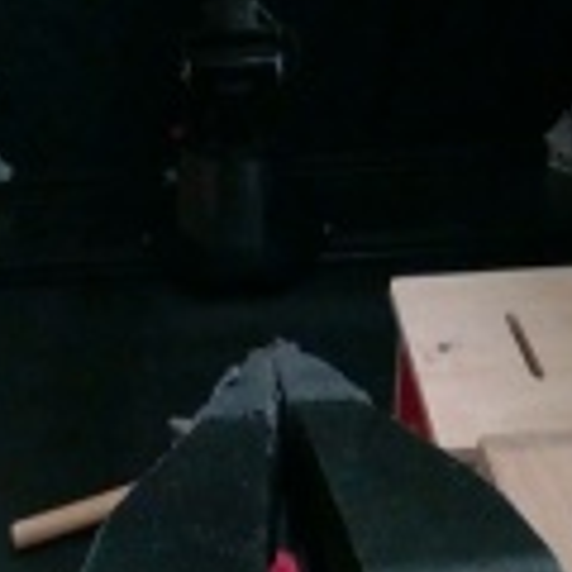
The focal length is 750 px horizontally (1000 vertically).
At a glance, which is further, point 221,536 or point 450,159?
point 450,159

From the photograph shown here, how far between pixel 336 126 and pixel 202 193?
271 mm

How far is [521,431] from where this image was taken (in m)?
0.420

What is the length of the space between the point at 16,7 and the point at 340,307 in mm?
469

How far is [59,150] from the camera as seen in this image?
0.929 meters

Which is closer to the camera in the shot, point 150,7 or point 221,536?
point 221,536

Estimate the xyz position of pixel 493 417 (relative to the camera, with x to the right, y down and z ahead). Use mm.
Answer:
(116, 55, 429)

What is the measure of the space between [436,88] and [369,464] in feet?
2.984

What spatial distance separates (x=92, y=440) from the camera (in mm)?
605

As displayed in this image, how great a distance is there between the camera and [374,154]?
97.6 cm

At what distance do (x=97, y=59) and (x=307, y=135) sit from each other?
0.272m

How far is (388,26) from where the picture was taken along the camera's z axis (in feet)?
3.021

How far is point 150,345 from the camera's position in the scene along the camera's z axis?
2.327 ft

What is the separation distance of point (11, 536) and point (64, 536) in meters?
0.037

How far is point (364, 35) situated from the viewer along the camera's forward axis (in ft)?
3.047

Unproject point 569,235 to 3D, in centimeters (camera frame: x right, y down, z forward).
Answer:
(31.1, -4.1, 84.4)

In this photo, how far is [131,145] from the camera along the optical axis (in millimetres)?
934

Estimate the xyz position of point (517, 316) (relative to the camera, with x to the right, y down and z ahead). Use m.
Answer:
(0.152, 0.015, 0.504)

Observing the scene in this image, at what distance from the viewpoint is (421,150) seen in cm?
98.4

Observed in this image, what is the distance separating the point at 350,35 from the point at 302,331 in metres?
0.338
